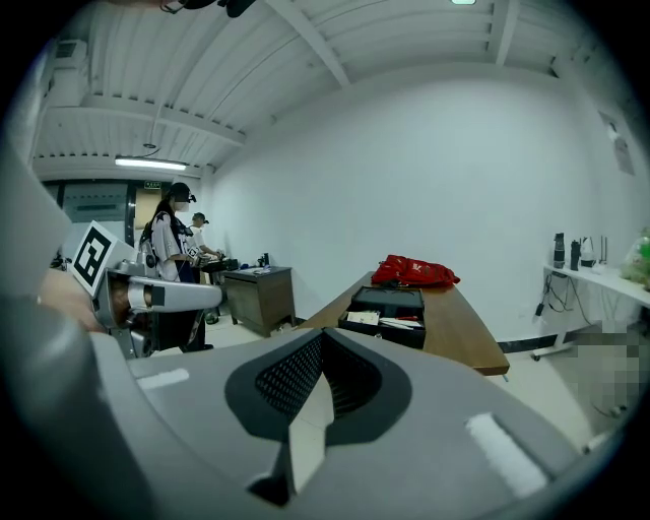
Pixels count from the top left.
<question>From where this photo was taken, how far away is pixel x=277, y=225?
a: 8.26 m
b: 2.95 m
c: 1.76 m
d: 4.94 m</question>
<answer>c</answer>
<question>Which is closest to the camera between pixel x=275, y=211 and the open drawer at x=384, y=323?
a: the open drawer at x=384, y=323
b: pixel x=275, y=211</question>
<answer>a</answer>
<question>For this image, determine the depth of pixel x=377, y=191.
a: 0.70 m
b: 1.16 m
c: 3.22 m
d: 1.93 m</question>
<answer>b</answer>
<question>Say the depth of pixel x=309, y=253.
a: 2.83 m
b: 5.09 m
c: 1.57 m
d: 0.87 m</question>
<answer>c</answer>
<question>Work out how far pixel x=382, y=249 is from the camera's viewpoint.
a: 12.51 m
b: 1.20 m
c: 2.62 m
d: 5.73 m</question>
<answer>b</answer>
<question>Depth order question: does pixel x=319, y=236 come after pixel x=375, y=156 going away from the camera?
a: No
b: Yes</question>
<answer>b</answer>
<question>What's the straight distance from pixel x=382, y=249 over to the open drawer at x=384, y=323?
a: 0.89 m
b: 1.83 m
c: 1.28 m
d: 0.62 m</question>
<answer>a</answer>
